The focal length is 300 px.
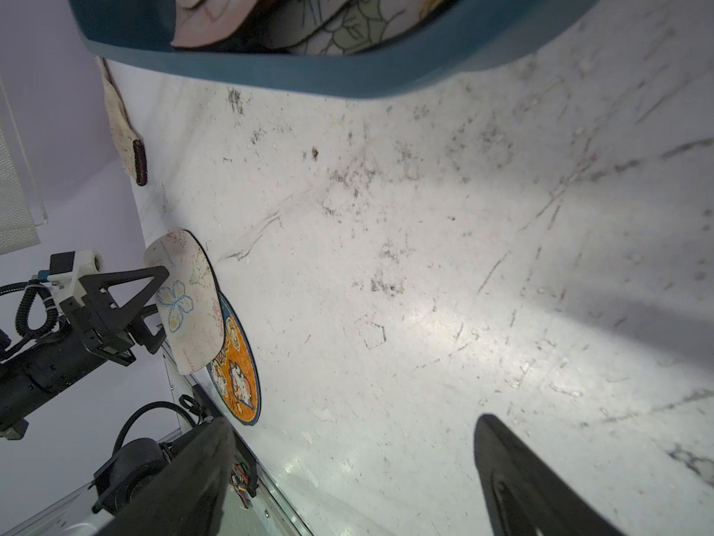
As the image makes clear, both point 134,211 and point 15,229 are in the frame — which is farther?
point 134,211

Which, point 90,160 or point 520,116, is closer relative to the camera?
point 520,116

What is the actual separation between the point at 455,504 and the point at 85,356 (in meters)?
0.383

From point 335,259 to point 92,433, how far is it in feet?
2.603

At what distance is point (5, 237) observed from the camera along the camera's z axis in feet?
1.192

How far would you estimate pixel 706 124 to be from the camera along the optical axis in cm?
8.2

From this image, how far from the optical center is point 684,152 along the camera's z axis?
85mm

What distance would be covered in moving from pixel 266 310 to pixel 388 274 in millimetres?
155

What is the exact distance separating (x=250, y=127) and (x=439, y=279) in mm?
178

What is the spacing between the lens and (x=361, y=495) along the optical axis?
0.244 metres

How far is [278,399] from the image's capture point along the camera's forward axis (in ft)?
1.010

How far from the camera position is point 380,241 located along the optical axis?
0.546ft

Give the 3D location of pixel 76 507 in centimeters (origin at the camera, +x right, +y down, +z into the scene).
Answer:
(-33.3, 26.5, 35.3)

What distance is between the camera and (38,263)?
499mm

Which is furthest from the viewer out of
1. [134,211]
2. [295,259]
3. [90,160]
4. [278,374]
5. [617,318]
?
[134,211]

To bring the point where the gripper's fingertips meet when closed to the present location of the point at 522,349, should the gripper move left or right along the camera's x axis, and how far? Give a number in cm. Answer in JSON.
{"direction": "right", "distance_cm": 7.1}

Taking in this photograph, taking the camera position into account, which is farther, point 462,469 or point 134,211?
point 134,211

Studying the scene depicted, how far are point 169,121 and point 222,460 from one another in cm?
35.9

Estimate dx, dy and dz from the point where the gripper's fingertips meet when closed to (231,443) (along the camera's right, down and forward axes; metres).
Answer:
(-0.040, 0.005, 0.003)

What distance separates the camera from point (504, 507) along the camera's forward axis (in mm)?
83

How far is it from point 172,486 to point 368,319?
131 millimetres

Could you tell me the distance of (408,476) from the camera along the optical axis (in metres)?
0.200

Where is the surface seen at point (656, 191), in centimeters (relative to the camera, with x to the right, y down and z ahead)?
(8.9, -2.1, 9.1)

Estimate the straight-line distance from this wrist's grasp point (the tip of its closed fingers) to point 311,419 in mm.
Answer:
196

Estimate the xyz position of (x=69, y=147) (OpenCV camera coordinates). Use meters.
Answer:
(-0.471, -0.184, 0.478)

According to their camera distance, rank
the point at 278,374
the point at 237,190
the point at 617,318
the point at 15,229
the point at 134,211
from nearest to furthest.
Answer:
the point at 617,318 < the point at 237,190 < the point at 278,374 < the point at 15,229 < the point at 134,211

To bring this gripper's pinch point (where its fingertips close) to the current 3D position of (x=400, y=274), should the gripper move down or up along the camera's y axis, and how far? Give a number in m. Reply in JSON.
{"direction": "up", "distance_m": 0.046}
